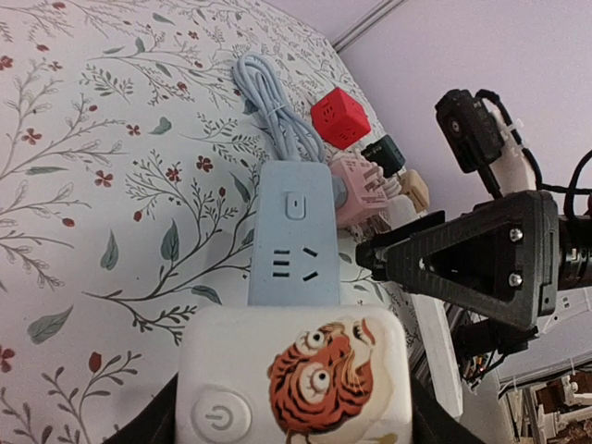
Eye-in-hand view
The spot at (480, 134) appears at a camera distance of 168 mm.
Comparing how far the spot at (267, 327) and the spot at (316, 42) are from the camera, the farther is the spot at (316, 42).
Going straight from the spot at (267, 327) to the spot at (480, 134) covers 175 mm.
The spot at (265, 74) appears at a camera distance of 411 mm.
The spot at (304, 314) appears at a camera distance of 72 mm.
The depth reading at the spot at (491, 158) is 171 mm.
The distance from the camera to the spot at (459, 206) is 675 mm.
